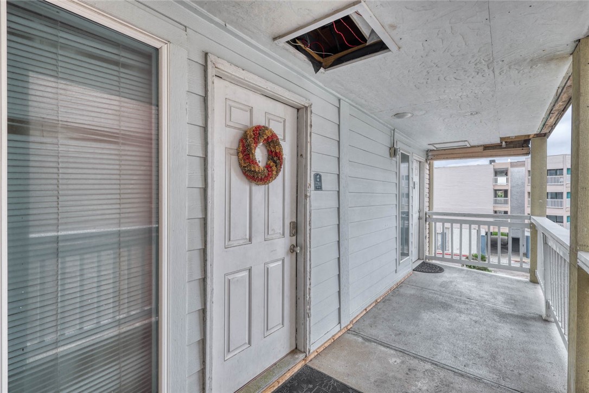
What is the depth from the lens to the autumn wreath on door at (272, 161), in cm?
176.7
